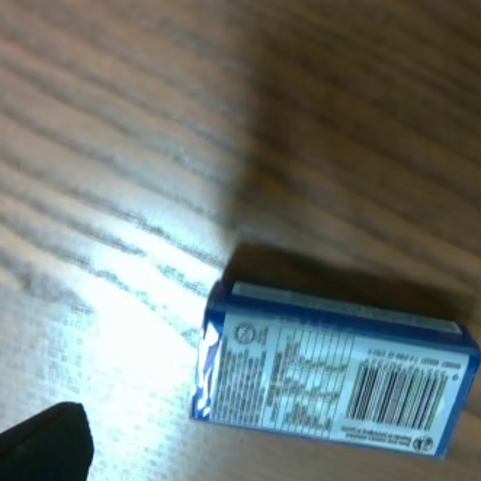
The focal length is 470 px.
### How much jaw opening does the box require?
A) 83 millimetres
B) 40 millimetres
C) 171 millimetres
B) 40 millimetres

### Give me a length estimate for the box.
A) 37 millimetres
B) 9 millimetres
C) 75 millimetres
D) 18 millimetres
C) 75 millimetres

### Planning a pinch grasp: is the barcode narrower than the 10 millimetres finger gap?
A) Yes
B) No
B) No

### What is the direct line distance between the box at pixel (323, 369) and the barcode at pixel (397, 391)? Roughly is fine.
22 millimetres.

